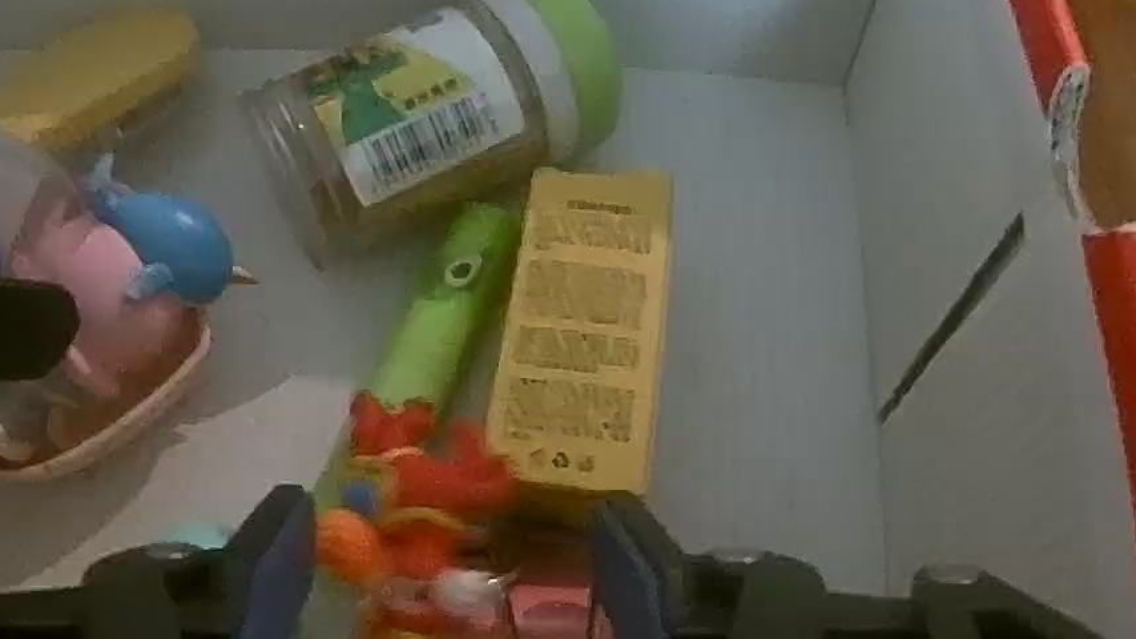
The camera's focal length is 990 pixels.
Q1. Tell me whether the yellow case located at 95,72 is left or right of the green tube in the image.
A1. left

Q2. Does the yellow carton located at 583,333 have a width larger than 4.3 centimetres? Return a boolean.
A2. False

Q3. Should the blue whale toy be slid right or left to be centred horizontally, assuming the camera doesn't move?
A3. right

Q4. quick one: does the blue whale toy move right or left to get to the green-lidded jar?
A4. right

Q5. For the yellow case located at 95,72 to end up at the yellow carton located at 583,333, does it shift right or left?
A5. right

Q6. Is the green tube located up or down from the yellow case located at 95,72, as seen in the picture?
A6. down

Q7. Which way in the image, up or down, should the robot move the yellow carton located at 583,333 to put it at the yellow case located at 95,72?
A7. up

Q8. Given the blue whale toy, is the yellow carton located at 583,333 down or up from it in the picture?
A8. down

